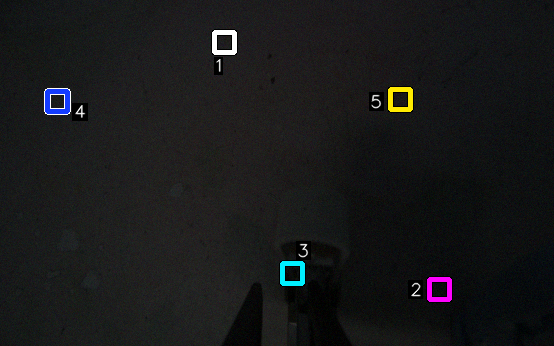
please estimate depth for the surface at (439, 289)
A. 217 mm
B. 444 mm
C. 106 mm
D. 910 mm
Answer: C
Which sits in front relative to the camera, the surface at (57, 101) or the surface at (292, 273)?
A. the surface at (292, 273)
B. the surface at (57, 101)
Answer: A
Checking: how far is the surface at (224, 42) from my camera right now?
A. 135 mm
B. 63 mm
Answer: A
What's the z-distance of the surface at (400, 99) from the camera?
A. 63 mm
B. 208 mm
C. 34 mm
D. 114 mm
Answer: D
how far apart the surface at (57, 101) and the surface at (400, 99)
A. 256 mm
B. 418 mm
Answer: A
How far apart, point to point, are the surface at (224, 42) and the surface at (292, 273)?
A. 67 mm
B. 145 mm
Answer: B
